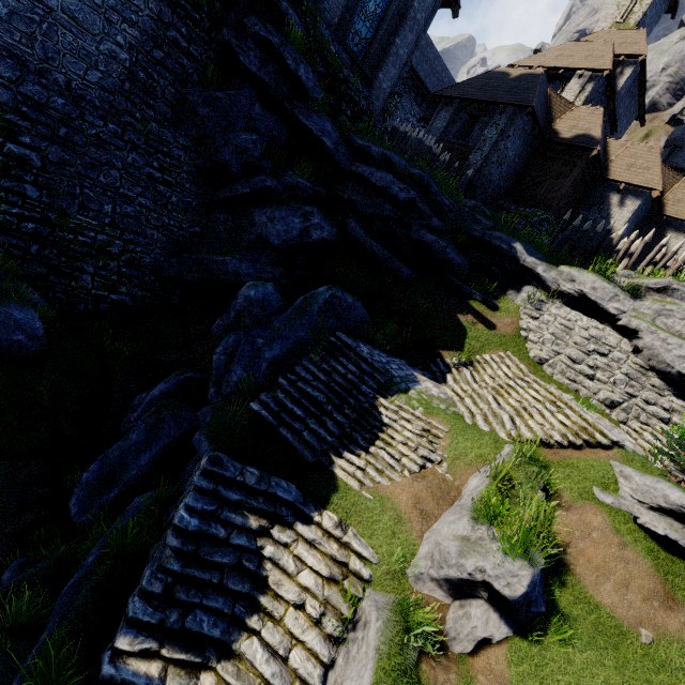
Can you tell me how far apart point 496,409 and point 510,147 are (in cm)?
1658

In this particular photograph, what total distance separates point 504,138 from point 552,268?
951cm

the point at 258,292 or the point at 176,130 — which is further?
the point at 176,130

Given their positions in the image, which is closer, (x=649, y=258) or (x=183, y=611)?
(x=183, y=611)

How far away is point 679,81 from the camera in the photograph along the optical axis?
2645 inches

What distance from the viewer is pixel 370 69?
1546cm

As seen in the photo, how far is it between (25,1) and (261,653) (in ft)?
53.4

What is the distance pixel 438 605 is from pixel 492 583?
105 centimetres

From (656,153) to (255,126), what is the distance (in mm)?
23392

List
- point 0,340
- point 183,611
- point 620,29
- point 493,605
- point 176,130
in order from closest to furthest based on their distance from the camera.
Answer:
point 183,611 → point 493,605 → point 0,340 → point 176,130 → point 620,29

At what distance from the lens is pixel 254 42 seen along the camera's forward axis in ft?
37.9

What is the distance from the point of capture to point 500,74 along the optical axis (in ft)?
69.2

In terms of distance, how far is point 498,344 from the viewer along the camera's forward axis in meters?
14.2

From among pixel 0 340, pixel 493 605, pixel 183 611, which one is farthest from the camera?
pixel 0 340

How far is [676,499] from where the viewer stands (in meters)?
6.68

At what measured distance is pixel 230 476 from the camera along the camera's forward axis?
6.80 m

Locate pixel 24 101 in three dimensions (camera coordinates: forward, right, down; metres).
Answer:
(9.77, -9.09, -6.89)

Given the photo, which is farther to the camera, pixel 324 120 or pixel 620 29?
pixel 620 29

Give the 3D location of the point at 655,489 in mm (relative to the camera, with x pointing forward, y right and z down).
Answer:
(7094, 6484, 3048)

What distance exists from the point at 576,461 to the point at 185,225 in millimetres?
15246

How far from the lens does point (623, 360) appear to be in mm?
12562

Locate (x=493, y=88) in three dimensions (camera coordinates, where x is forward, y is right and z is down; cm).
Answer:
(2022, 894, -1501)

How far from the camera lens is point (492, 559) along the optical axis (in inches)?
233
